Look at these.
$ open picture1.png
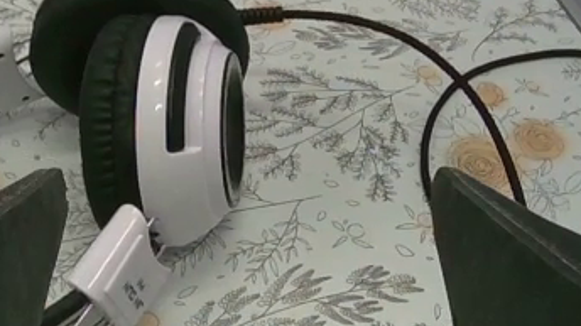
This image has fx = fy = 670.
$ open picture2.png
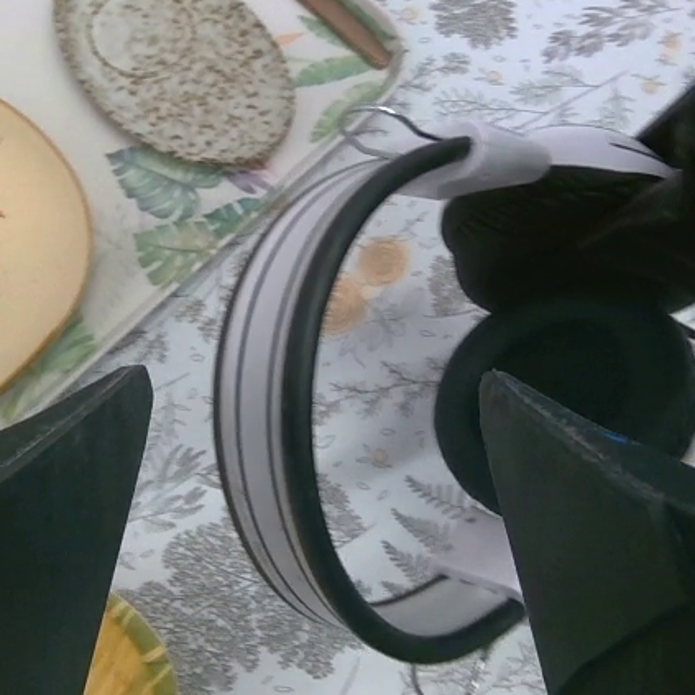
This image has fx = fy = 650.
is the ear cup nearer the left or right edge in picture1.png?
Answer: left
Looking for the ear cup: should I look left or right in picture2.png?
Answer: right
